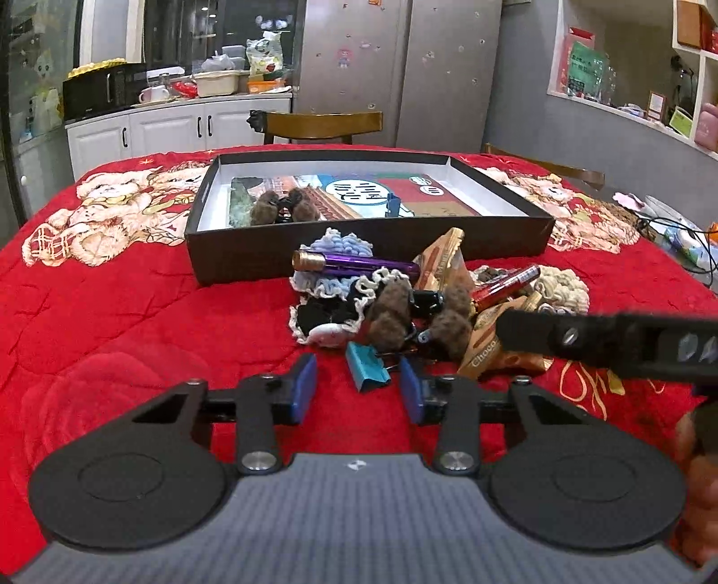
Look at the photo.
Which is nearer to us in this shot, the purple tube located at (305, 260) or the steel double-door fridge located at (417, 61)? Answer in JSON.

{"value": "purple tube"}

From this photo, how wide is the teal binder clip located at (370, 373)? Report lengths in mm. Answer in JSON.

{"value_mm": 16}

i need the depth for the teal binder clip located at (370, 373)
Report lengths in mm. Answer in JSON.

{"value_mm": 157}

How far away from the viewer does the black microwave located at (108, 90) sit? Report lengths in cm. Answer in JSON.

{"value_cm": 115.9}

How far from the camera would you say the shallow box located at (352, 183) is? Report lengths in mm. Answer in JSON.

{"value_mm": 387}

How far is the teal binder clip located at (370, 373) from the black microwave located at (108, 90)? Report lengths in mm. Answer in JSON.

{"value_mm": 1957}

